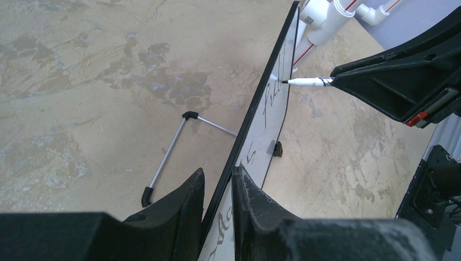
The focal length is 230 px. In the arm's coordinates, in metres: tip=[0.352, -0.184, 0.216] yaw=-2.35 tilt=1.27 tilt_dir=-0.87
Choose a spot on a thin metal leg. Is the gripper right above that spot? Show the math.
Thin metal leg: at (213, 124)
Where the gripper would land: (221, 170)
Gap right in the picture ≈ 0.036 m (measured in the arm's xy plane; from this camera angle, the point appears left of the landing spot)
Gap up in the picture ≈ 0.128 m
Picture right, in the arm's axes = (cos(yaw), sin(yaw)) = (cos(-2.35), sin(-2.35)) = (-0.703, -0.711)
Picture up, in the arm's axes = (-sin(yaw), cos(yaw)) = (0.711, -0.703)
Move = gap right × picture right + gap up × picture up = 0.036 × (-0.703, -0.711) + 0.128 × (0.711, -0.703) = (0.066, -0.116) m
New position = tip + move = (0.352, -0.184) + (0.066, -0.116) = (0.418, -0.300) m
Length of the move = √(0.066² + (-0.116)²) = 0.133 m
Lined up (within 0.02 m)? 0.133 ≥ 0.02, so no
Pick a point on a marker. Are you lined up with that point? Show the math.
Marker: at (317, 81)
Where the gripper would land: (221, 170)
Gap right in the picture ≈ 0.110 m
Gap up in the picture ≈ 0.112 m
Picture right, in the arm's axes = (cos(yaw), sin(yaw)) = (cos(-2.35), sin(-2.35)) = (-0.703, -0.711)
Picture up, in the arm's axes = (-sin(yaw), cos(yaw)) = (0.711, -0.703)
Move = gap right × picture right + gap up × picture up = 0.110 × (-0.703, -0.711) + 0.112 × (0.711, -0.703) = (0.002, -0.157) m
New position = tip + move = (0.352, -0.184) + (0.002, -0.157) = (0.354, -0.341) m
Length of the move = √(0.002² + (-0.157)²) = 0.157 m
Lined up (within 0.02 m)? 0.157 ≥ 0.02, so no
